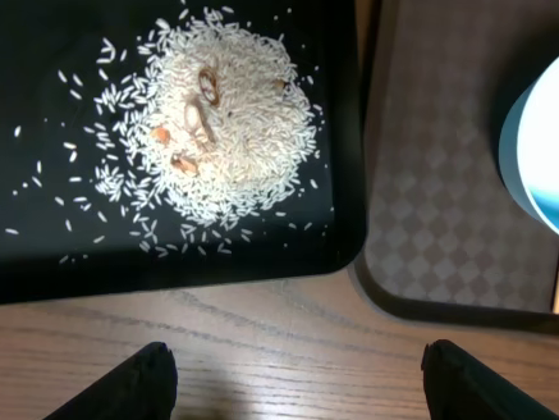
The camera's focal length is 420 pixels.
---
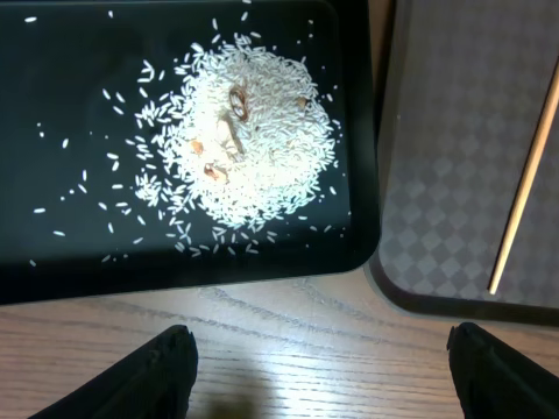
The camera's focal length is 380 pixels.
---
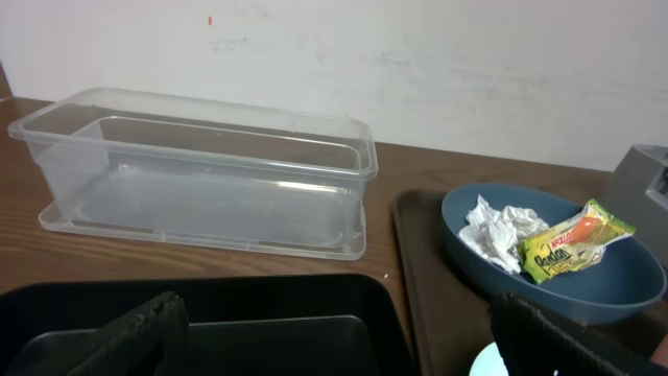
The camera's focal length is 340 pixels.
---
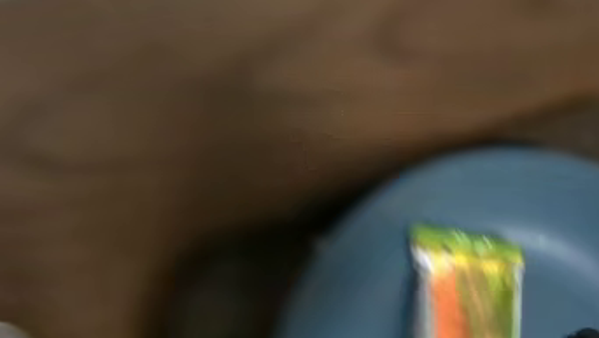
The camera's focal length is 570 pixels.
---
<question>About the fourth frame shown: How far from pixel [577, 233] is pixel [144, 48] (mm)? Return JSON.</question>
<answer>{"value_mm": 249}</answer>
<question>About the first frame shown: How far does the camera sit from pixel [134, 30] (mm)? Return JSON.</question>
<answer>{"value_mm": 246}</answer>
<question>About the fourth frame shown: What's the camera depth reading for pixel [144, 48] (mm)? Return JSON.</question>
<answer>{"value_mm": 333}</answer>
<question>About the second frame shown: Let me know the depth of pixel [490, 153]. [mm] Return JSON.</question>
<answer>{"value_mm": 258}</answer>
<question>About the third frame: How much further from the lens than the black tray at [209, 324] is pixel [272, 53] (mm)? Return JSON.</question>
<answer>{"value_mm": 278}</answer>
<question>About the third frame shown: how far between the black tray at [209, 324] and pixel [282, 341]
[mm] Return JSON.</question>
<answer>{"value_mm": 60}</answer>
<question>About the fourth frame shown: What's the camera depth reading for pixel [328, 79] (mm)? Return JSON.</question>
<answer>{"value_mm": 323}</answer>
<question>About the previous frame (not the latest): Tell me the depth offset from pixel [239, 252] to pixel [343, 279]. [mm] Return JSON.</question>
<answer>{"value_mm": -65}</answer>
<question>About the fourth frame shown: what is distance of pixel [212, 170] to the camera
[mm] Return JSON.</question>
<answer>{"value_mm": 300}</answer>
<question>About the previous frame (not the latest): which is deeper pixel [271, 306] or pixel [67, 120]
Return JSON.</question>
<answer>{"value": "pixel [67, 120]"}</answer>
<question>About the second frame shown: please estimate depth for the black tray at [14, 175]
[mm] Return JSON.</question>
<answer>{"value_mm": 259}</answer>
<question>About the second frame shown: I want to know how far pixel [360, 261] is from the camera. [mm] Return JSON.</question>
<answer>{"value_mm": 225}</answer>
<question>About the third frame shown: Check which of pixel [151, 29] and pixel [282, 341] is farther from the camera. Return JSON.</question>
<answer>{"value": "pixel [151, 29]"}</answer>
